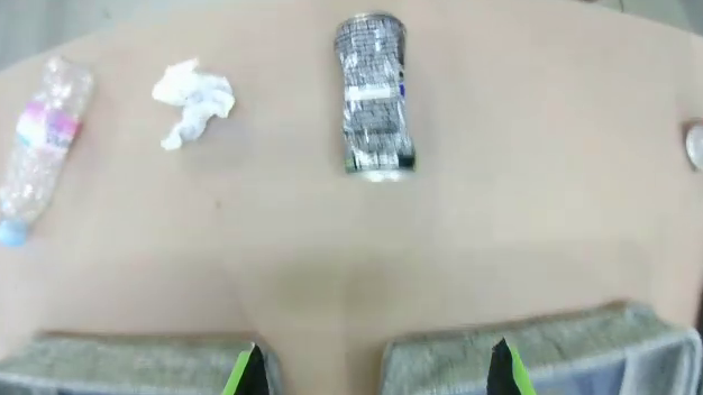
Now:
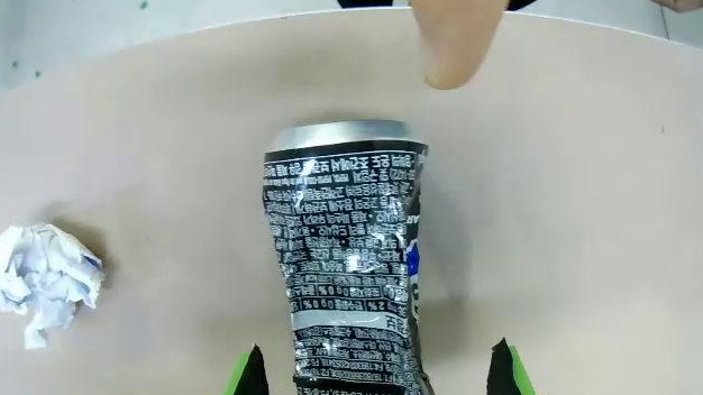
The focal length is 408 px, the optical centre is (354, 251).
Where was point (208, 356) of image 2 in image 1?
[285, 157]
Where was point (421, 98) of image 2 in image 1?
[403, 25]
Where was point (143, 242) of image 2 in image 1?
[254, 91]
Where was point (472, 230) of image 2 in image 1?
[432, 85]
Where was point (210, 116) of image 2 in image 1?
[299, 30]
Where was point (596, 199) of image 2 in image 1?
[501, 74]
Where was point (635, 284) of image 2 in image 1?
[538, 125]
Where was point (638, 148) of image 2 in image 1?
[525, 50]
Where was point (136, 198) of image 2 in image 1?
[254, 68]
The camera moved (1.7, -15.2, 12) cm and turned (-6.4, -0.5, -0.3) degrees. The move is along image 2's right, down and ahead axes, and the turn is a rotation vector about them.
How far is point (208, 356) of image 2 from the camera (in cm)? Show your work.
Match in image 1: (285, 157)
Lens distortion: too large to triangulate
Depth by eye ≈ 17.2 cm
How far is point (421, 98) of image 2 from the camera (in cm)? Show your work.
Match in image 1: (403, 25)
Lens distortion: too large to triangulate
Depth by eye ≈ 14.6 cm
